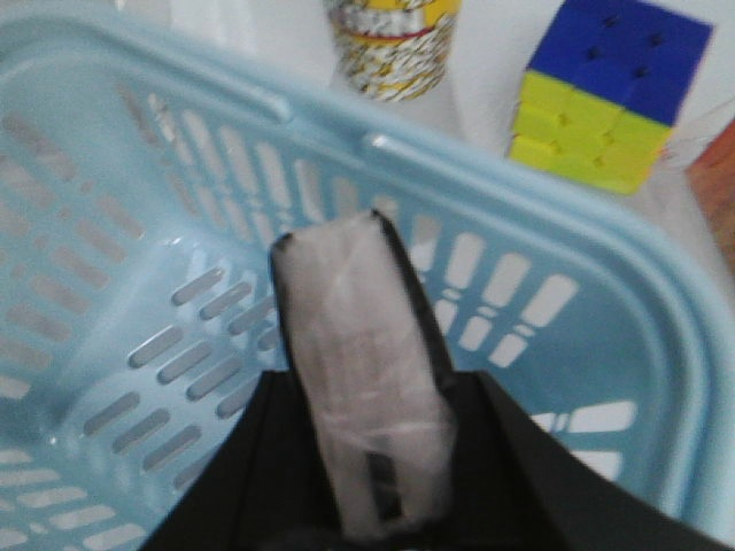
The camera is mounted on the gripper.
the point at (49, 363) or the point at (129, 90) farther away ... The point at (49, 363)
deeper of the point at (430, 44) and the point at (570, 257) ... The point at (430, 44)
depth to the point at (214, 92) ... 0.229 metres
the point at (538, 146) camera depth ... 0.380 metres
